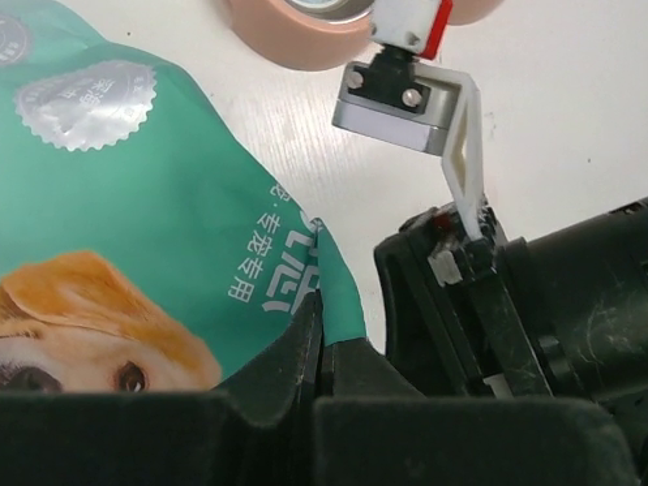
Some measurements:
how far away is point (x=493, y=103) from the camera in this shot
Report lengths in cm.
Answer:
50.0 centimeters
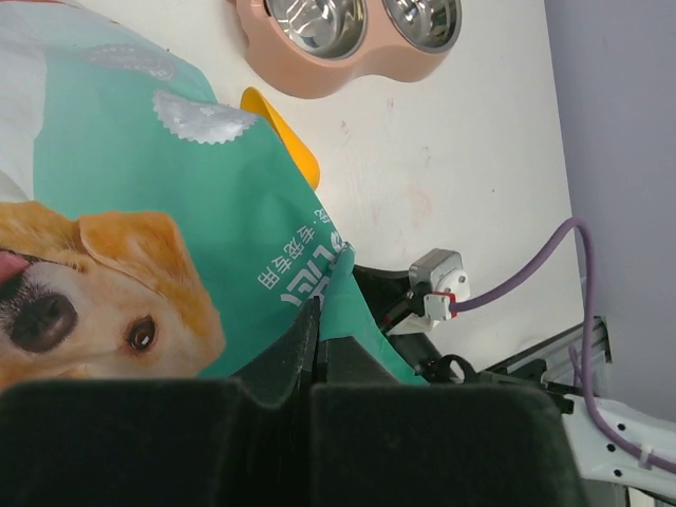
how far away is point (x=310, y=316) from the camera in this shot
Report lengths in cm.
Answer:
12.8 centimeters
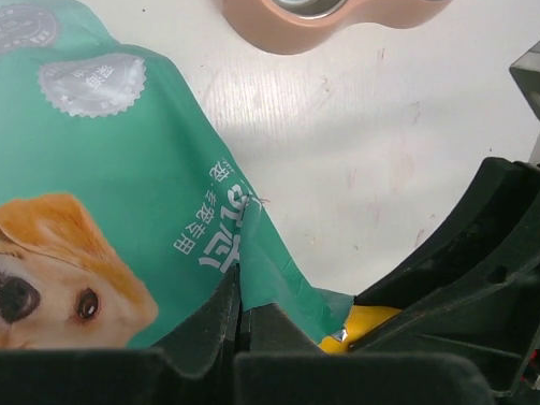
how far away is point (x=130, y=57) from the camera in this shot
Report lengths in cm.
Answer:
22.5 centimeters
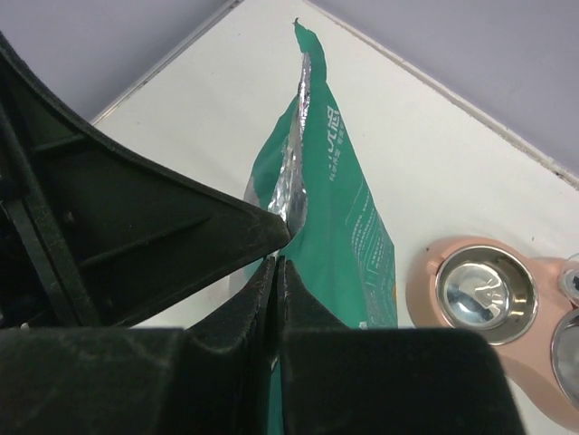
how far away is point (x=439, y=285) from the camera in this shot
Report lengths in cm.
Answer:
43.5 centimeters
